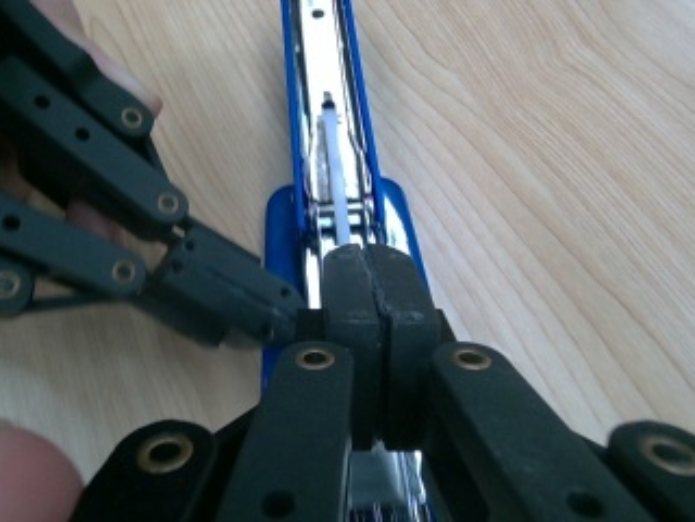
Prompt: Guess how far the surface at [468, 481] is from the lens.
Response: 6.2 centimetres.

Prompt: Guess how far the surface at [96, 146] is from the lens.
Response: 10.4 centimetres.

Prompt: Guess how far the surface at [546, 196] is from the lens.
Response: 17.6 centimetres.

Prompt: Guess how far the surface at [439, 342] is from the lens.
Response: 7.7 centimetres.

